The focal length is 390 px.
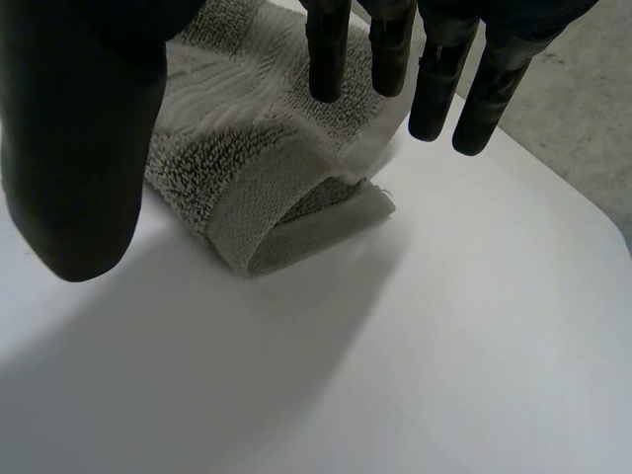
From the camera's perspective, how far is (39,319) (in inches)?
4.46

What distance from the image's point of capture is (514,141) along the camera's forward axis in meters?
0.576

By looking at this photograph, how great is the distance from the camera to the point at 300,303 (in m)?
0.163

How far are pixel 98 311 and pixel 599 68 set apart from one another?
2.058 feet

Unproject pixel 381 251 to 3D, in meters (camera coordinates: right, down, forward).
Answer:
(0.038, 0.010, 0.216)

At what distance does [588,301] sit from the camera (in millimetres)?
316

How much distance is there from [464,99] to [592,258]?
0.298 meters

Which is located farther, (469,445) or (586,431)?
(586,431)

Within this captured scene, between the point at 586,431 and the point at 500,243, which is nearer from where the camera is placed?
the point at 586,431

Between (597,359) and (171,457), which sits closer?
(171,457)

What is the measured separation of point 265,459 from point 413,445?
0.061 meters

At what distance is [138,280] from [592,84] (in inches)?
24.02

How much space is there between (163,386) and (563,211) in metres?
0.481

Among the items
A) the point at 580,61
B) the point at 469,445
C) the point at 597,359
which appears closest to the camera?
the point at 469,445

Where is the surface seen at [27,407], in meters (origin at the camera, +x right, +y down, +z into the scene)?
(-0.074, 0.045, 0.100)

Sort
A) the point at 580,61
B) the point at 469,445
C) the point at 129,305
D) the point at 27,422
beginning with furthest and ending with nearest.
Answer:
the point at 580,61 → the point at 469,445 → the point at 129,305 → the point at 27,422

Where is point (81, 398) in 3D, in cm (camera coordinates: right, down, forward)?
(-6.4, 4.6, 10.7)

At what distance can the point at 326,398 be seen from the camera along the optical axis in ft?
0.466

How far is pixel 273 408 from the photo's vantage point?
0.130m

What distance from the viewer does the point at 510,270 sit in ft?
0.902

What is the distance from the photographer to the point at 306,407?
136 millimetres

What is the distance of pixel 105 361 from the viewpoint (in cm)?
11.5

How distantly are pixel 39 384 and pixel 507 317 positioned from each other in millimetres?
231
